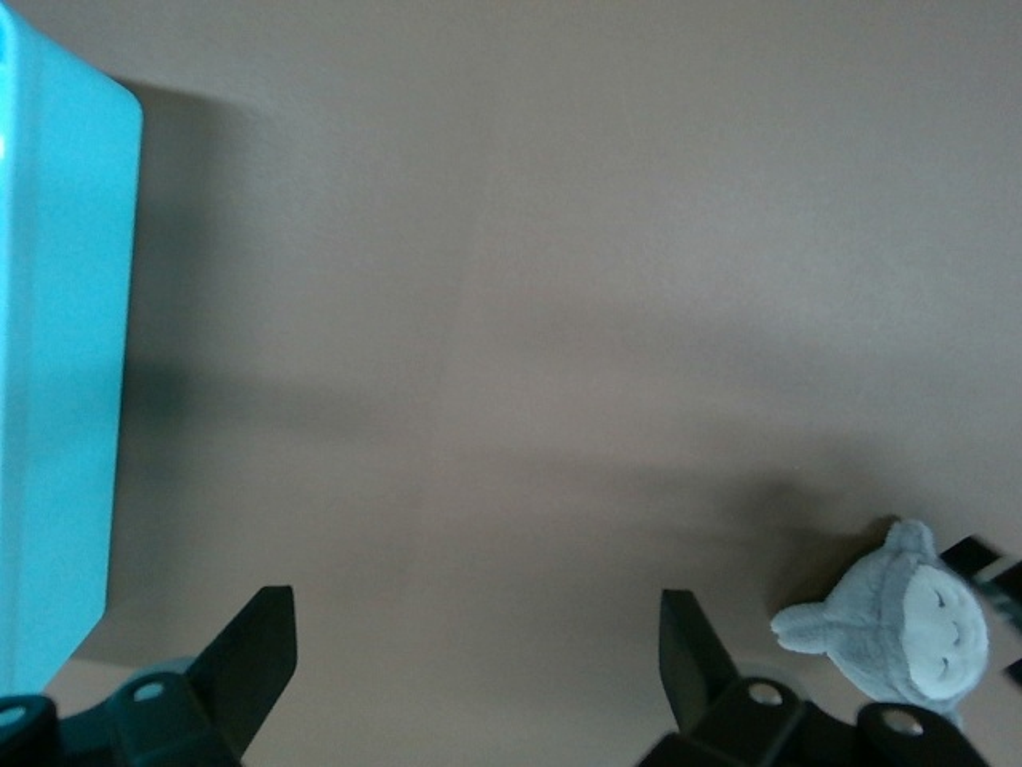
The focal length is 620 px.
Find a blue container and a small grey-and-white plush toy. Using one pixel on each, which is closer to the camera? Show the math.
Blue container: pixel (69, 120), depth: about 24.8 cm
Small grey-and-white plush toy: pixel (903, 627), depth: about 33.9 cm
Comparison: 24.8 < 33.9
Closer to the camera: blue container
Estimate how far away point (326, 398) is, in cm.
34.4
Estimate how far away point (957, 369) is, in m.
0.364
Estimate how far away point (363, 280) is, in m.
0.331
